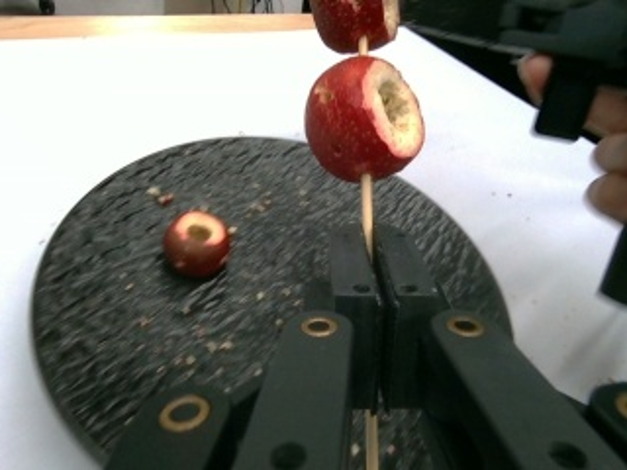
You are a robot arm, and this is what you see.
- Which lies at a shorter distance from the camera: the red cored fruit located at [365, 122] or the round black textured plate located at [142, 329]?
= red cored fruit
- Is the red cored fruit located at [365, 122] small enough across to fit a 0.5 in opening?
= No.
